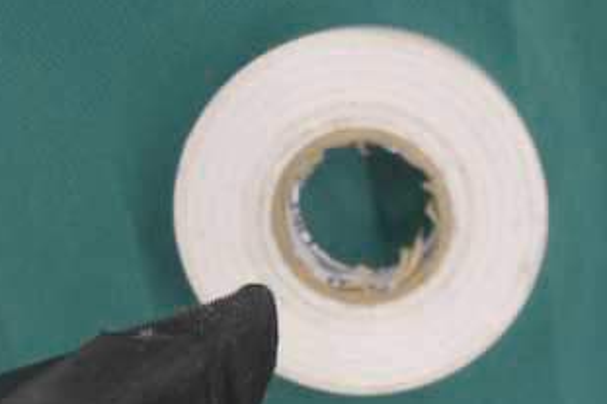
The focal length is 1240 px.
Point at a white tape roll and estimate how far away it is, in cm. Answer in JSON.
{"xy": [393, 88], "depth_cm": 24.8}
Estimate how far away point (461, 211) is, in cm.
25.4
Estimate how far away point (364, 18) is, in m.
0.263
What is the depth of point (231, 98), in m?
0.249
